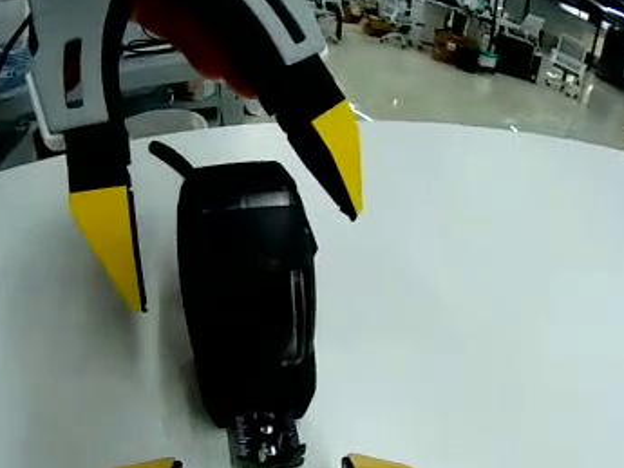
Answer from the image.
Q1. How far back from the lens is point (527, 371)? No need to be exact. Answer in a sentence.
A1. The estimated depth of point (527, 371) from the camera is 17 centimeters.

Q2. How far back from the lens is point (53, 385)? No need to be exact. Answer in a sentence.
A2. The estimated depth of point (53, 385) from the camera is 14 centimeters.

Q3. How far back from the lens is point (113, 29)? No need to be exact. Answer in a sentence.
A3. The estimated depth of point (113, 29) from the camera is 11 centimeters.

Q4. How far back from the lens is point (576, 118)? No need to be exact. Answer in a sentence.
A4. The estimated depth of point (576, 118) from the camera is 340 centimeters.

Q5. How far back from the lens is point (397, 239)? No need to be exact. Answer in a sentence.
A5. The estimated depth of point (397, 239) from the camera is 25 centimeters.

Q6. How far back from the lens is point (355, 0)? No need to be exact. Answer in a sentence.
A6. The estimated depth of point (355, 0) from the camera is 473 centimeters.

